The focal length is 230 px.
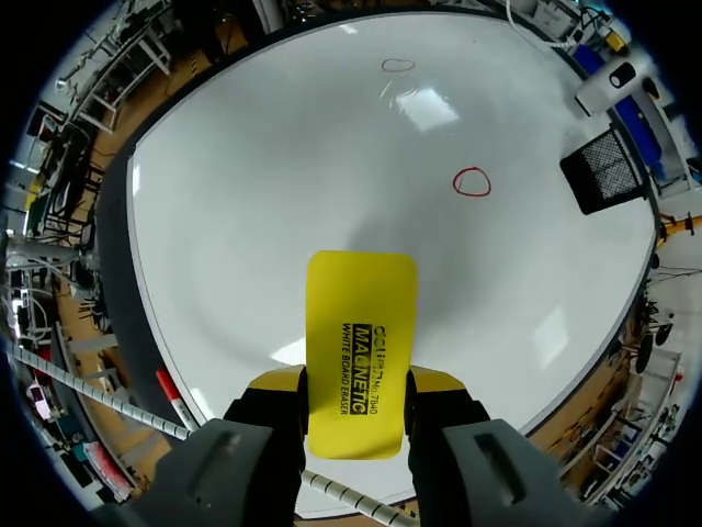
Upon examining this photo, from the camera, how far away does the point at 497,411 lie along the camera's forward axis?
158 millimetres

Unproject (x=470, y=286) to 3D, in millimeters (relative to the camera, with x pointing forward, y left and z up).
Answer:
(167, -89, -13)

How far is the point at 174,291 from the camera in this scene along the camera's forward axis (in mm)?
178

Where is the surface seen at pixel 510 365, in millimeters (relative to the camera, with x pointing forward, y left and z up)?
(161, -138, -86)

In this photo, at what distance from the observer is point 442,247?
0.170 m

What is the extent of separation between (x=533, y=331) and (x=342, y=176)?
219mm

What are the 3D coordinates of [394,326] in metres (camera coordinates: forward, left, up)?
(0.093, -0.015, -0.024)

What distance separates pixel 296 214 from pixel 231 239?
0.062 m

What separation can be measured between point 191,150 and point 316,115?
15.1cm

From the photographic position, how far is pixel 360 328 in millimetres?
92

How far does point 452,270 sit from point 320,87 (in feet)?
0.726

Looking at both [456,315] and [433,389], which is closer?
[433,389]

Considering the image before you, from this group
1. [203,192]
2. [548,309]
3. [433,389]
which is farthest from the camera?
[203,192]

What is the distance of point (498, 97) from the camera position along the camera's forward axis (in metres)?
0.176

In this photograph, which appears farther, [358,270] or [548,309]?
[548,309]

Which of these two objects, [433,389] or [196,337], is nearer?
[433,389]

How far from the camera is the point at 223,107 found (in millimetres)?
190

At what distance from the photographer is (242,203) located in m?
0.179

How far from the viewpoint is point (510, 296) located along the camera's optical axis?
0.540ft

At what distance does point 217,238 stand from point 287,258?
73 millimetres

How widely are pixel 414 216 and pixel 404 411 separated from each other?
0.135 m

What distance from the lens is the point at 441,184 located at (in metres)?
0.173

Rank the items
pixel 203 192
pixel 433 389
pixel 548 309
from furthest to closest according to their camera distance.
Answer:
pixel 203 192 → pixel 548 309 → pixel 433 389
